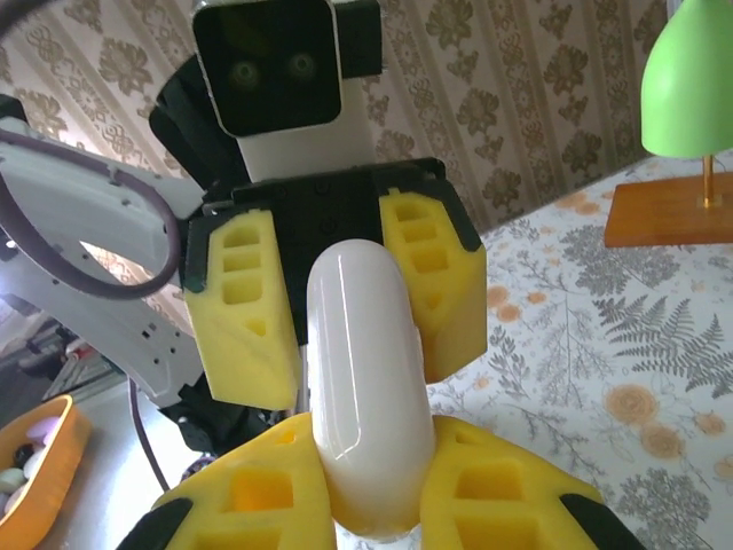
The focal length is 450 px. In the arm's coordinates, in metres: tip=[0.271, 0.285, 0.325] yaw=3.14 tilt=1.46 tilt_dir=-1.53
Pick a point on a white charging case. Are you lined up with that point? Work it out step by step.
White charging case: pixel (364, 367)
Where the gripper would land if it went straight down: (375, 445)
Error right in the picture ≈ 0.009 m (measured in the arm's xy plane; from this camera angle, the point appears left of the landing spot)
Error up in the picture ≈ -0.004 m
Picture right, in the arm's axes = (cos(yaw), sin(yaw)) = (cos(3.14), sin(3.14)) = (-1.000, 0.002)
Picture up, in the arm's axes = (-sin(yaw), cos(yaw)) = (-0.002, -1.000)
Move = error right * picture right + error up * picture up = 0.009 * (-1.000, 0.002) + (-0.004) * (-0.002, -1.000) = (-0.009, 0.004) m
New position = tip + move = (0.271, 0.285) + (-0.009, 0.004) = (0.262, 0.289) m
Distance to move = sqrt((-0.009)^2 + 0.004^2) = 0.010 m
Lined up (within 0.02 m)? 0.010 < 0.02, so yes
